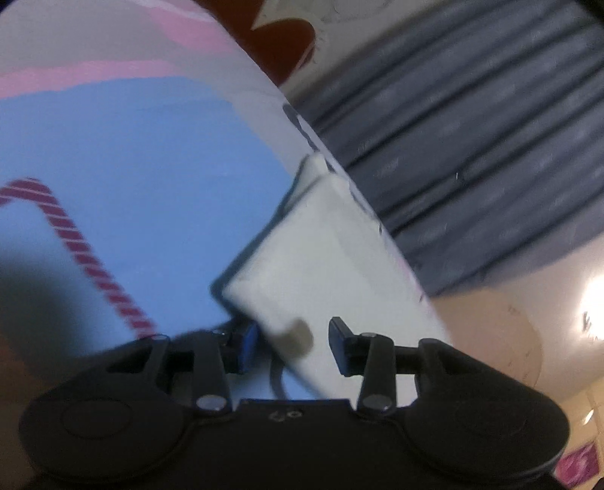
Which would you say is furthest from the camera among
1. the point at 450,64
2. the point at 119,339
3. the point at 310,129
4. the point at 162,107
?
the point at 450,64

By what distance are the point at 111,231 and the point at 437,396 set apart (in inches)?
5.18

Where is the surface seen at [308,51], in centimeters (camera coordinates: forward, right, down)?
(100.1, 5.9, -91.2)

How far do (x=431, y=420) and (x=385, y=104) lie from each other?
1195 millimetres

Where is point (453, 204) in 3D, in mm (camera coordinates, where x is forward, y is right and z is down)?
(1101, 708, -238)

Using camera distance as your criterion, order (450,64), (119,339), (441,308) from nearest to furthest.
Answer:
(119,339) < (450,64) < (441,308)

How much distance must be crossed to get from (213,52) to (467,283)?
4.543 feet

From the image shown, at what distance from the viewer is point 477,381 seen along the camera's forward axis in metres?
0.062

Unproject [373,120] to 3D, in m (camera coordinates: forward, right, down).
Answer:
(1.036, 0.323, -0.568)

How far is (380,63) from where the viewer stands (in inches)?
36.42

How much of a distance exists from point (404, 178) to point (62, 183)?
49.63 inches

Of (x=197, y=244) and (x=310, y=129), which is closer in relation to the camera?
(x=197, y=244)

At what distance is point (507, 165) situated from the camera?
0.956 meters

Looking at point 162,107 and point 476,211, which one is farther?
point 476,211

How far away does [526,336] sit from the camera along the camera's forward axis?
4.281 feet

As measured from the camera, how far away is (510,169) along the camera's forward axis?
0.949m

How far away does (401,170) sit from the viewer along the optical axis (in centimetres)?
113.9

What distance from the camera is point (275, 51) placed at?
102.1cm

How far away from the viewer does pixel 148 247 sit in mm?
114

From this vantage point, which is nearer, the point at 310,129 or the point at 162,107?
the point at 162,107

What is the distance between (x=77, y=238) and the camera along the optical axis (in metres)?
0.087

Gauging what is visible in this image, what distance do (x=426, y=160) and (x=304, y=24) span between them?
2.721 feet

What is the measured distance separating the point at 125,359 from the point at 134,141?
4.62 inches
